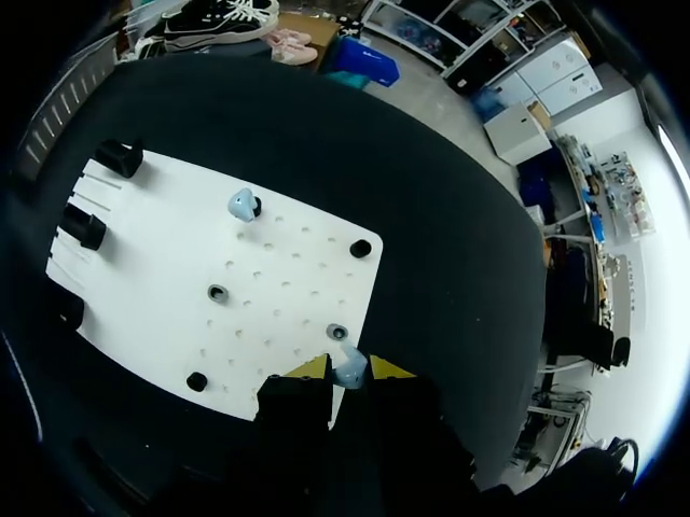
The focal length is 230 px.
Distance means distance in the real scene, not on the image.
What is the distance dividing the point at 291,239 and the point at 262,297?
43 mm

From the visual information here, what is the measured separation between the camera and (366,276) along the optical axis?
0.165 meters

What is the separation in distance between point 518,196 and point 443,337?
2506 mm

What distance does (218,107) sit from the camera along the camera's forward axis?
0.146 meters

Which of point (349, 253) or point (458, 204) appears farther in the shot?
point (458, 204)

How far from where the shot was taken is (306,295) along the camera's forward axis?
0.147 m

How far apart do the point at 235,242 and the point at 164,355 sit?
3.65 inches

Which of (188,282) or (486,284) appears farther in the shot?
(486,284)

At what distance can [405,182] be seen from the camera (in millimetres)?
206

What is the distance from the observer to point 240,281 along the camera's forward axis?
132 mm

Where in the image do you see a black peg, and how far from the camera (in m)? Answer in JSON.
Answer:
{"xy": [360, 249], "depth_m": 0.156}

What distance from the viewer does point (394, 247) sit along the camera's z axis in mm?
188

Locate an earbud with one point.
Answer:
(347, 365)

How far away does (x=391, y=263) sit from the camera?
0.185 m

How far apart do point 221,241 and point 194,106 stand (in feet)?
0.506

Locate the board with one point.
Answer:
(141, 270)

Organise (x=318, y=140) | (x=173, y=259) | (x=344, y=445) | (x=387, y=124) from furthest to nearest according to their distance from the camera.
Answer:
1. (x=387, y=124)
2. (x=318, y=140)
3. (x=344, y=445)
4. (x=173, y=259)

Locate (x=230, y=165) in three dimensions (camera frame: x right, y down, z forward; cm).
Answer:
(-9.3, -8.2, 14.6)

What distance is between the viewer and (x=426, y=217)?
0.209m

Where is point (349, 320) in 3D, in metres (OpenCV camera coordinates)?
(0.000, 0.035, 0.156)
